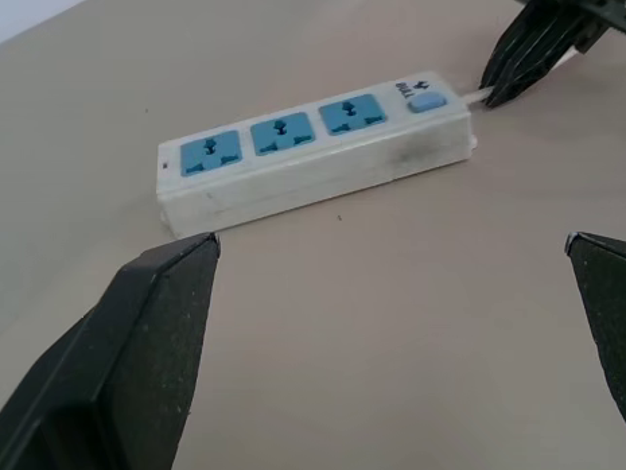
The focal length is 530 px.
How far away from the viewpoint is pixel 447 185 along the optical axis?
316 millimetres

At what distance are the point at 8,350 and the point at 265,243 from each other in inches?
5.81

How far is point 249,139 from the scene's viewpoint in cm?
32.5

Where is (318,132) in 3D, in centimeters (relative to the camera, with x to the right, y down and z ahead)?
(0.4, -6.2, 31.8)

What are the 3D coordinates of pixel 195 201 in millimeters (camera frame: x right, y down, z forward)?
(-67, -20, 310)

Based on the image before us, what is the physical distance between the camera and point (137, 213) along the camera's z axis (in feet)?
1.17

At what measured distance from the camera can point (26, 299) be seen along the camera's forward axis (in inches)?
12.54

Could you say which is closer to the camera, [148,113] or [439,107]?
[439,107]

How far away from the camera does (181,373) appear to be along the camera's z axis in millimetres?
82

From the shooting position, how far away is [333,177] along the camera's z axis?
31.8 cm

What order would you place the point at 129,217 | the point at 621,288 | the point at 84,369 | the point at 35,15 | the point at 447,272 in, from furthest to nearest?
the point at 35,15 > the point at 129,217 > the point at 447,272 > the point at 621,288 > the point at 84,369

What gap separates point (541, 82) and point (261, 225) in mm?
226

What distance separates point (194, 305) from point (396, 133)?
0.784ft

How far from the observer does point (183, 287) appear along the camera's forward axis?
85 millimetres

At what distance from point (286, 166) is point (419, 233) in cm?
8.5

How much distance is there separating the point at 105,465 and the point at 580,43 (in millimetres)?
378

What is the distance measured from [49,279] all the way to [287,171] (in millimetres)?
157

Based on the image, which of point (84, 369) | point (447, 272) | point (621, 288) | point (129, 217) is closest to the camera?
point (84, 369)

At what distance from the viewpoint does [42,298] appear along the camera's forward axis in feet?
1.04

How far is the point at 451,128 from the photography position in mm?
311

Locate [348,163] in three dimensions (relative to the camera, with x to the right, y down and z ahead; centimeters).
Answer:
(2.1, -4.3, 31.4)

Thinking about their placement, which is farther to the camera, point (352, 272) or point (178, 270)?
point (352, 272)

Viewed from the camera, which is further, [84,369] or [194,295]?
[194,295]
